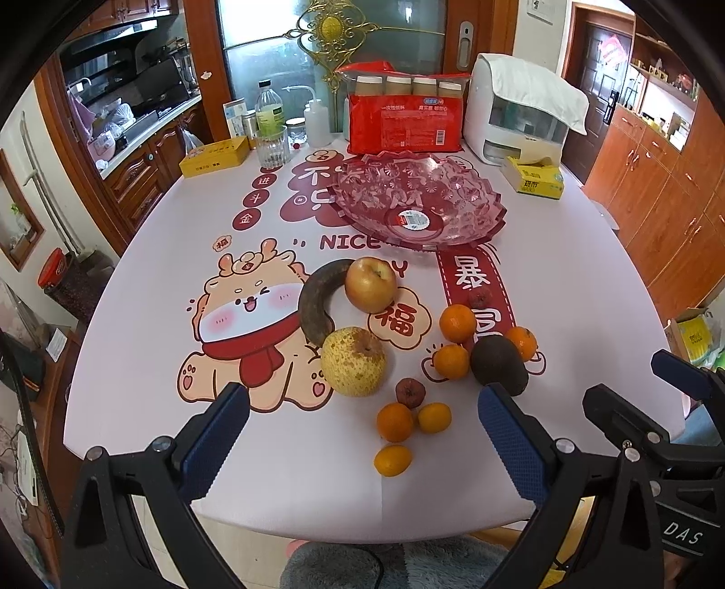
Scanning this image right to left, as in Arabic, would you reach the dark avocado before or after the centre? Before
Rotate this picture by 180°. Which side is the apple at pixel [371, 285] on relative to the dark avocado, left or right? Right
